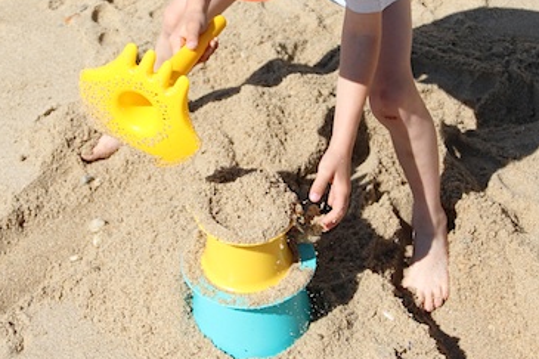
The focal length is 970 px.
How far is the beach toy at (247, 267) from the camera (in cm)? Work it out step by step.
Endpoints: (200, 262), (294, 262)
Actual size ≈ 22.0 cm
Apparent size = 294 - 200 = 94 px
Distance = focal length * actual size / apparent size = 970 * 22.0 / 94 = 227.0 cm
